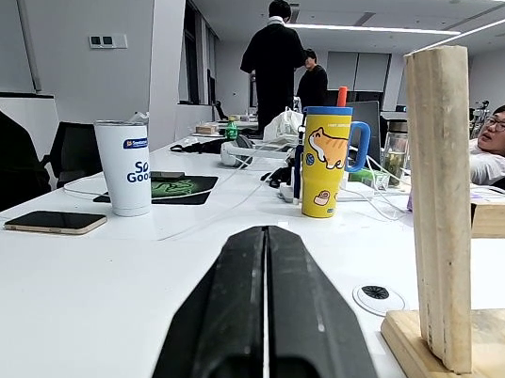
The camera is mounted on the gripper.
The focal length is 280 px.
Prompt: What's your best estimate of how long the wooden strip at (436, 71) is?
Response: around 20.2 cm

Prompt: How far would I have to move to get from the wooden strip at (436, 71) to the yellow mug at (329, 126) in a straight line?
Response: around 36.7 cm

Prompt: Depth estimate for the yellow mug at (329, 126), please.
Response: around 51.0 cm

